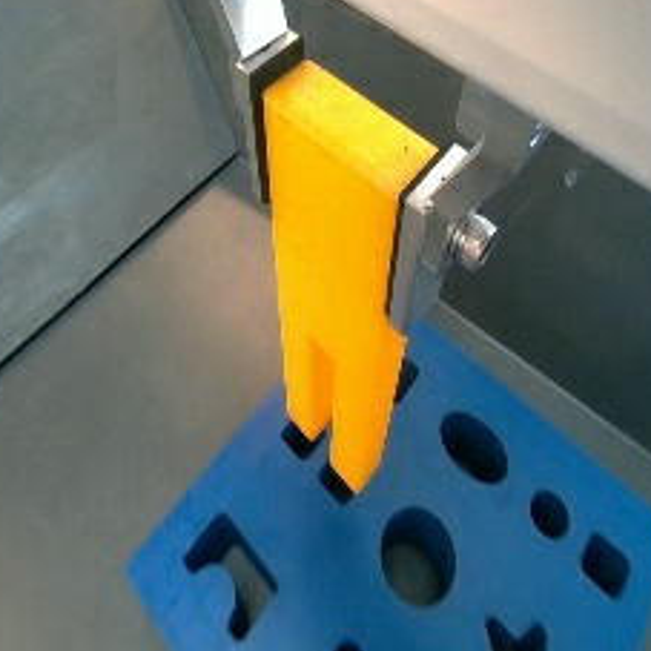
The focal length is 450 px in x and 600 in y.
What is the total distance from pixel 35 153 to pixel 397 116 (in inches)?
12.85

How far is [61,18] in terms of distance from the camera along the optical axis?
420mm

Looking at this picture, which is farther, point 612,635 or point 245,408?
point 245,408

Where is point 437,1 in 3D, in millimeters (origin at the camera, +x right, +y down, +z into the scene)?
(19, -42, 77)

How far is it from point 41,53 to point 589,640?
0.541 metres

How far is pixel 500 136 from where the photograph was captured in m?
0.097

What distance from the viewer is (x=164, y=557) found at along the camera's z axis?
254mm

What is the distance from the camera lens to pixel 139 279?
41.9cm

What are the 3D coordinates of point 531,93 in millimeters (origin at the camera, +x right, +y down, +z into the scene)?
(33, -28, 72)

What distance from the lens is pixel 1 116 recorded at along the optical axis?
1.277 ft

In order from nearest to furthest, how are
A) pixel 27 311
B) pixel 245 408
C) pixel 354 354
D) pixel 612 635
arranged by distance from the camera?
pixel 354 354 → pixel 612 635 → pixel 245 408 → pixel 27 311

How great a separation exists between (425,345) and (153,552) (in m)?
0.204

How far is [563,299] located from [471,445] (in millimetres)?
112

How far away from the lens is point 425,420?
0.968ft

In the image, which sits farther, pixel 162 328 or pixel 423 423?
pixel 162 328

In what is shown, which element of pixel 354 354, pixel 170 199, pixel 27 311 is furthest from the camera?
pixel 170 199

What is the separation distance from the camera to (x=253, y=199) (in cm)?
47.1

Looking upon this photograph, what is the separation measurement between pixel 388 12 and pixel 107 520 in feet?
1.051

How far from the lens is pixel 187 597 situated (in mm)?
244

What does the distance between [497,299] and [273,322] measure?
190mm

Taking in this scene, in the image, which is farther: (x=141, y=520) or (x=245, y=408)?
(x=245, y=408)

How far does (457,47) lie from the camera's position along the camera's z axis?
77mm

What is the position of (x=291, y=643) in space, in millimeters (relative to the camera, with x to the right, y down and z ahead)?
(-18, 126, 233)
